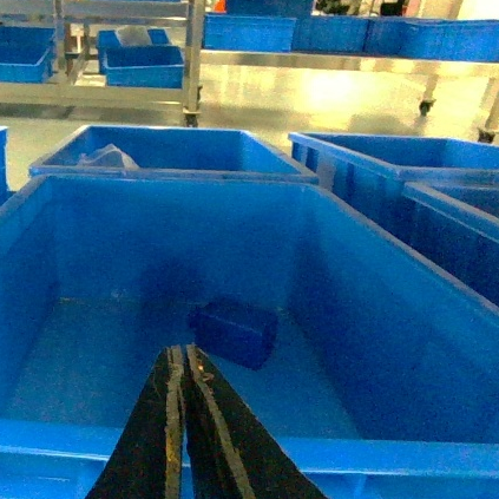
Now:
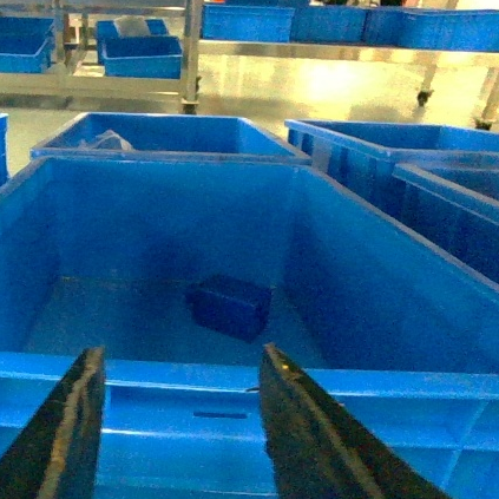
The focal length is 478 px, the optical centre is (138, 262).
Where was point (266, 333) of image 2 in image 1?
[273, 360]
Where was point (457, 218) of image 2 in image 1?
[471, 242]
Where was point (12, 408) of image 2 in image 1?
[2, 479]
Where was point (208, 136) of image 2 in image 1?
[210, 149]
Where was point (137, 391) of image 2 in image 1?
hidden
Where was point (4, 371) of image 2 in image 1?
out of view
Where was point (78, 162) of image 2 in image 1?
[77, 181]
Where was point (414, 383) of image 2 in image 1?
[451, 459]
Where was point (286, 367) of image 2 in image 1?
on the gripper
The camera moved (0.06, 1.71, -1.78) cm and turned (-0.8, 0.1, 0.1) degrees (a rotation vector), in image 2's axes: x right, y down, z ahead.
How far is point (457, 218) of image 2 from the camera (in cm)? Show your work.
Same point in image 1: (471, 242)
Lens distortion: small
Corrected for the turn = (471, 242) rotated by (0.8, -0.1, -0.1) degrees = (470, 235)
Shift in y = 235 − 218 = 17 px
Pixels from centre = 235 − 262 = -27 px
Depth = (focal length × move down − pixels from centre × move ahead) ÷ shift = (478 × 1.71 − (-27) × (-1.78)) ÷ 17 = (817.38 − 48.06) ÷ 17 = 769.32 ÷ 17 = 45.3 cm
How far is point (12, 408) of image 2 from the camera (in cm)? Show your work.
Same point in image 1: (2, 479)
Lens distortion: small
Corrected for the turn = (2, 479) rotated by (0.8, -0.1, -0.1) degrees = (2, 471)
Shift in y = 471 − 408 = 63 px
Pixels from centre = 471 − 262 = 209 px
Depth = (focal length × move down − pixels from centre × move ahead) ÷ shift = (478 × 1.71 − 209 × (-1.78)) ÷ 63 = (817.38 − (-372.02)) ÷ 63 = 1189.4 ÷ 63 = 18.9 cm
